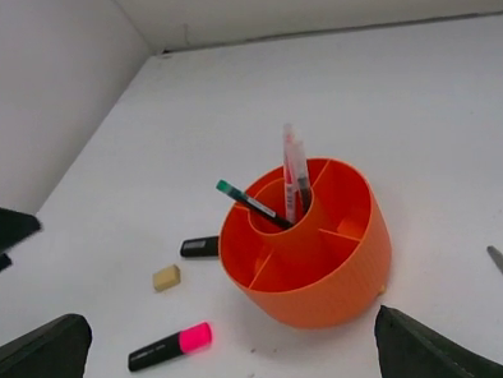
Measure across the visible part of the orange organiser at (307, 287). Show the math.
Real span ≈ 13.2 cm
Opposite edges: (244, 291), (379, 209)
Apparent span = √((379 - 244)² + (291 - 209)²) = 158 px
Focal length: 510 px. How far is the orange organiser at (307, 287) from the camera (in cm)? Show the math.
Depth = focal length × real span / apparent span = 510 × 13.2 / 158 = 42.6 cm
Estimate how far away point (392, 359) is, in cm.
13.3
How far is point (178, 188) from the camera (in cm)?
71.4
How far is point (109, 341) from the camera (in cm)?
61.2
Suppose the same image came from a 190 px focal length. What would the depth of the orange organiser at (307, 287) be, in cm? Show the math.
Depth = focal length × real span / apparent span = 190 × 13.2 / 158 = 15.9 cm
